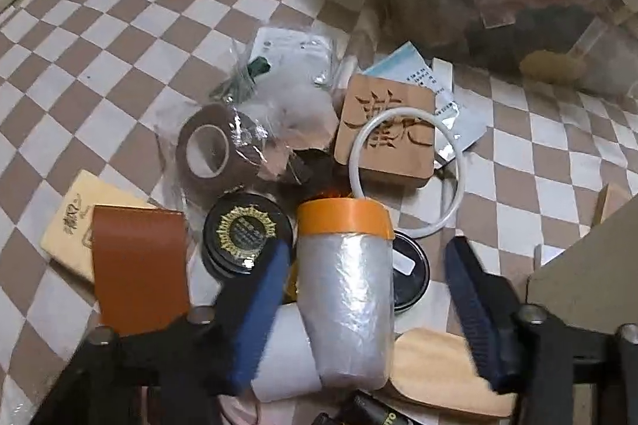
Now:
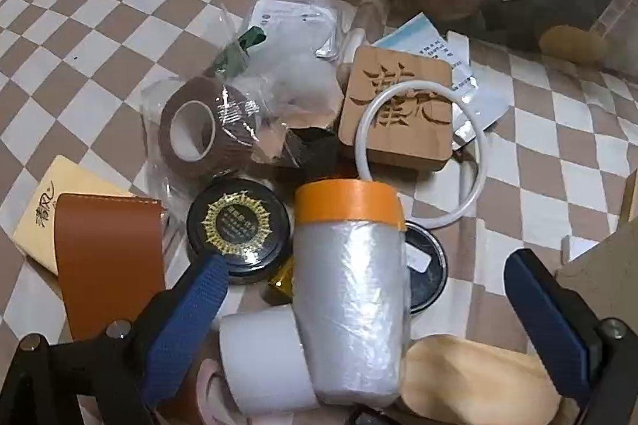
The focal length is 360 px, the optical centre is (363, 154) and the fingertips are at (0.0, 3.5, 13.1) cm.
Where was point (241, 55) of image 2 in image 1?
[248, 83]
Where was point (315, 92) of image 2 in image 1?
[313, 117]
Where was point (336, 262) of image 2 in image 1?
[332, 267]
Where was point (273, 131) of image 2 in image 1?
[279, 152]
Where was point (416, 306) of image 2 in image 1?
[401, 304]
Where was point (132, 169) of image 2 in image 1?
[149, 183]
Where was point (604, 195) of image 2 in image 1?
[576, 208]
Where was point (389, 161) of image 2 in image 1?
[378, 178]
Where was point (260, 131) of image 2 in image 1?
[266, 152]
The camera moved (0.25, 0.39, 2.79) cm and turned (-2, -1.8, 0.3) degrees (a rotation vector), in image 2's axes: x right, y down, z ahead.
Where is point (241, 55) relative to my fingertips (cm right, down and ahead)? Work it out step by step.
Same point in image 1: (248, 83)
Lens distortion: too large to triangulate
Estimated depth ≈ 18.7 cm
Right of the camera ≈ -6.8 cm
Down from the camera ≈ -5.5 cm
From the fingertips = (right, down, depth) - fingertips = (-6.8, -5.5, 18.7) - (0.0, 3.5, 13.1) = (-6.8, -9.0, 5.6) cm
Between the fingers? no
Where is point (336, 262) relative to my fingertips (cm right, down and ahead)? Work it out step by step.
Same point in image 1: (332, 267)
Lens distortion: too large to triangulate
Estimated depth ≈ 12.1 cm
Right of the camera = (x - centre x) · depth / focal length = (336 - 363) · 12.1 / 360 = -0.9 cm
Down from the camera = (y - centre y) · depth / focal length = (262 - 154) · 12.1 / 360 = 3.6 cm
From the fingertips = (right, down, depth) - fingertips = (-0.9, 3.6, 12.1) - (0.0, 3.5, 13.1) = (-0.9, 0.1, -1.0) cm
Between the fingers? yes
